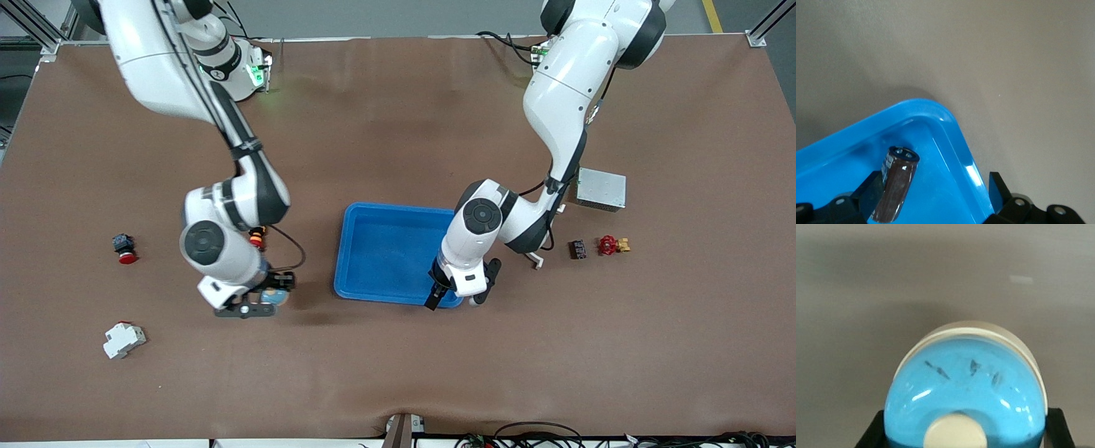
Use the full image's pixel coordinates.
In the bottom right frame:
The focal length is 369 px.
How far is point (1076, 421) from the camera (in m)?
0.249
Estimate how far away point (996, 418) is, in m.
0.116
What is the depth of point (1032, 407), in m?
0.123
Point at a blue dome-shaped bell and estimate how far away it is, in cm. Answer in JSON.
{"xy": [966, 428], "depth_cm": 11.3}
